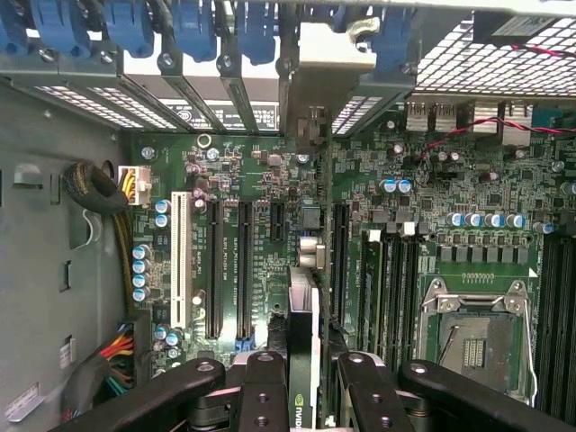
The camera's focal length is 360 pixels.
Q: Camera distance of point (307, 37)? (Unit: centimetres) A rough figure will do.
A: approx. 11 cm
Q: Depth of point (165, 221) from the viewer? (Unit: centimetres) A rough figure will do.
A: approx. 22 cm
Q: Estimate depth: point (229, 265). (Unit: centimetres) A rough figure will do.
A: approx. 23 cm
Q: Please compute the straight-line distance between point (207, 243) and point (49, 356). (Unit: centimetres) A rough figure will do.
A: approx. 10 cm
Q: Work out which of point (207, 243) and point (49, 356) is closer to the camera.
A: point (49, 356)
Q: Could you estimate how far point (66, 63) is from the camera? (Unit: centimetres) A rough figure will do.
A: approx. 12 cm
